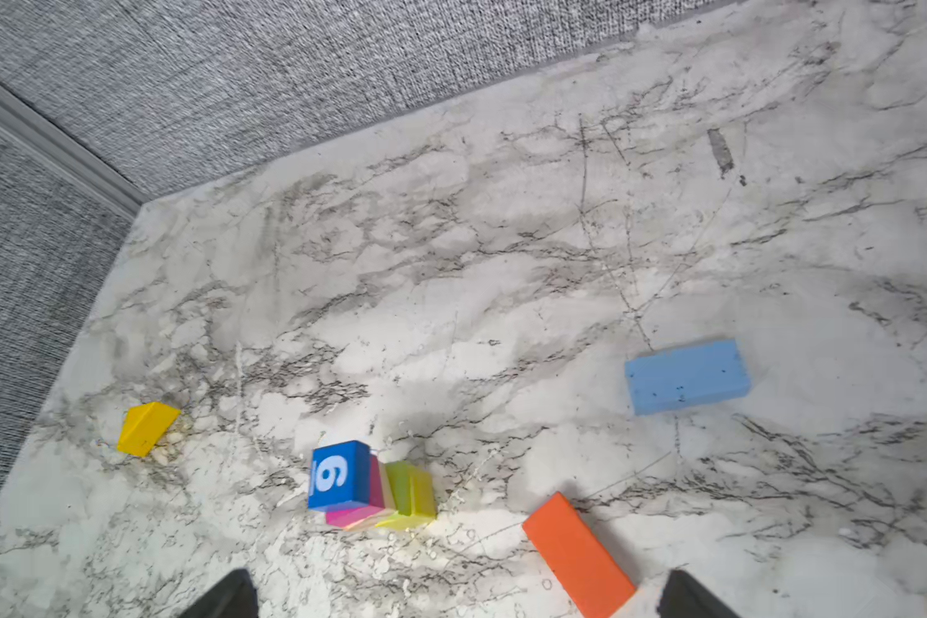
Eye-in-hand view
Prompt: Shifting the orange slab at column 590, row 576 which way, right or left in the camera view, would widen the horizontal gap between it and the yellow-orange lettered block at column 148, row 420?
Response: right

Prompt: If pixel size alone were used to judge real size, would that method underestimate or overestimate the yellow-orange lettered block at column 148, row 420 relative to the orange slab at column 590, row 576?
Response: underestimate

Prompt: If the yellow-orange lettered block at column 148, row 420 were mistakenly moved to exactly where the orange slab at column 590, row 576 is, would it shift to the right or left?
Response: right

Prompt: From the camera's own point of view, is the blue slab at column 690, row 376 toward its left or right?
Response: right

